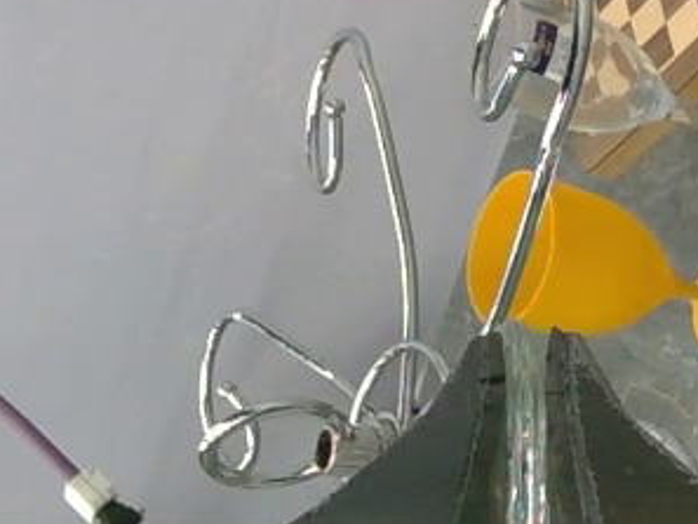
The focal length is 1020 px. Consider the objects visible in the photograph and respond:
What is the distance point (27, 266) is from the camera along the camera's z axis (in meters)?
0.87

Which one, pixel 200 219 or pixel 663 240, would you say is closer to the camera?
pixel 663 240

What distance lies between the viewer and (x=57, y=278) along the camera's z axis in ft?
2.89

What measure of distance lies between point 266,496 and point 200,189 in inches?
12.42

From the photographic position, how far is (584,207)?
503 mm

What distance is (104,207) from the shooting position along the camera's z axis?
2.855 feet

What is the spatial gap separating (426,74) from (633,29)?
0.25 metres

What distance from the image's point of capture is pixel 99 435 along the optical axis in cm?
93.8

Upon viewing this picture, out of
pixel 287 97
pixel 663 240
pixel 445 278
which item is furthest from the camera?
pixel 445 278

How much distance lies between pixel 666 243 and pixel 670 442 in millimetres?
133

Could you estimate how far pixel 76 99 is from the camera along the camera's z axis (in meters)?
0.83

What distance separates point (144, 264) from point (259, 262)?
9.6cm

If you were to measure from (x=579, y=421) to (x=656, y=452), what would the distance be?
12 mm

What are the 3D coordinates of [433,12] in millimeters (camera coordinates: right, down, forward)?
(76, -220, 891)

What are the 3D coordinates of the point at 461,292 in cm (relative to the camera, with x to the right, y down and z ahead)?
(10.3, 2.7, 90.6)

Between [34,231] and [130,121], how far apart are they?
115mm

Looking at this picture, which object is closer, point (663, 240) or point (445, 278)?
point (663, 240)

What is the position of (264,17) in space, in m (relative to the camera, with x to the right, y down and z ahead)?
(-0.065, -0.201, 0.852)

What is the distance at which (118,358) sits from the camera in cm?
91.8

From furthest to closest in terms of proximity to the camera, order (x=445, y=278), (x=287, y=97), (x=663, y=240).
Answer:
(x=445, y=278) > (x=287, y=97) > (x=663, y=240)

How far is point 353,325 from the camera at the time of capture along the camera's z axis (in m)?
0.97

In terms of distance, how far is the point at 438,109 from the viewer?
3.032ft
